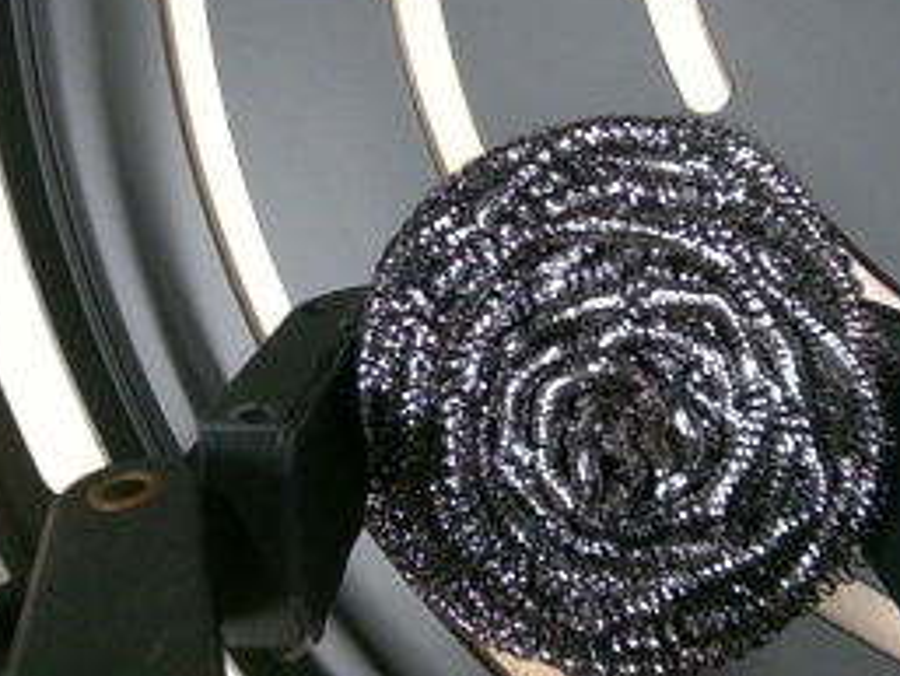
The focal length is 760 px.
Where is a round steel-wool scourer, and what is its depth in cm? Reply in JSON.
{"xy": [625, 355], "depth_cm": 6.3}
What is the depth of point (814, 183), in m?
0.120
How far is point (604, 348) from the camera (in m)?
0.063
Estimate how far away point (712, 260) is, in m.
0.063
